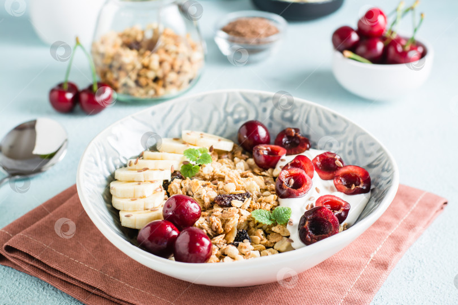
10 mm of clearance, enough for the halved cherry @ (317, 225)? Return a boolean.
False
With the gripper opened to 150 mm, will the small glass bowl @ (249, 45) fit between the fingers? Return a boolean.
True
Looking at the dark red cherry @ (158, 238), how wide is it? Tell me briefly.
21 mm wide.
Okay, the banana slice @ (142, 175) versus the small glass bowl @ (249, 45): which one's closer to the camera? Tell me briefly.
The banana slice is closer.
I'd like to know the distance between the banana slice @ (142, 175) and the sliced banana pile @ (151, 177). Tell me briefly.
About 6 mm, straight-line.
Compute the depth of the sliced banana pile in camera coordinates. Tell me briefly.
The camera is 384 mm from the sliced banana pile.
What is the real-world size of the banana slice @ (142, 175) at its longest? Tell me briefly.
It measures roughly 32 mm.
